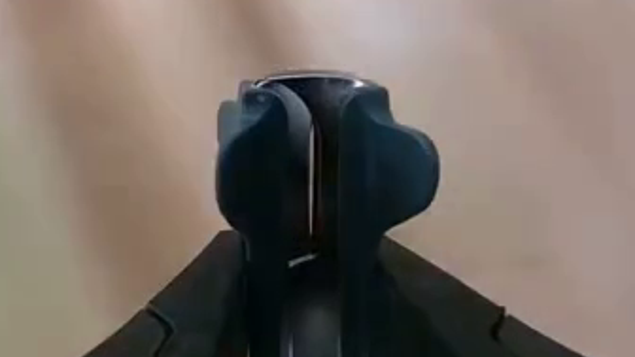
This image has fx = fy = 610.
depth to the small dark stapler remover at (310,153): 3.5 inches
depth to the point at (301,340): 3.7 inches
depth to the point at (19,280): 7.2 inches
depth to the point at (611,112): 6.1 inches
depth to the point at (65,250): 7.1 inches
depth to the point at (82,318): 7.0 inches
